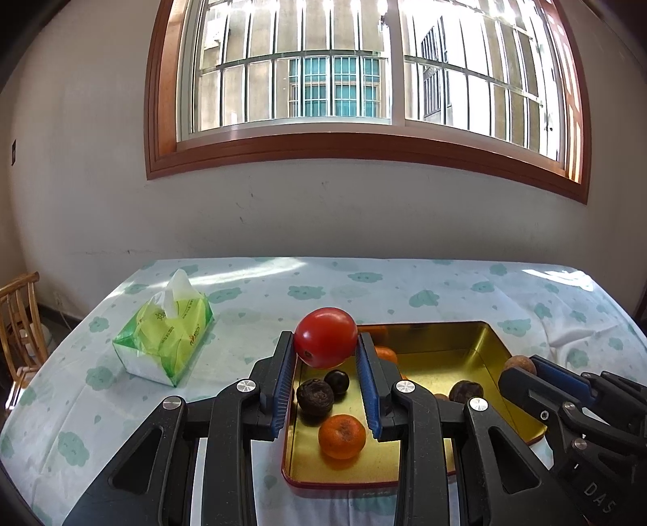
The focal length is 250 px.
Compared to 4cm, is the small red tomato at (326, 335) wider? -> no
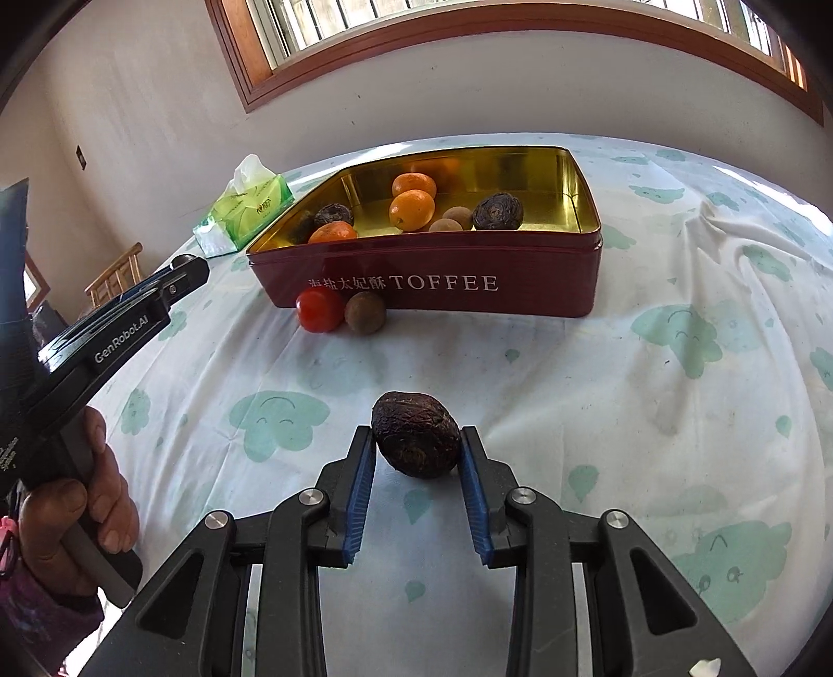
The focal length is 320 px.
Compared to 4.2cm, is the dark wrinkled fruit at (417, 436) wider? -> no
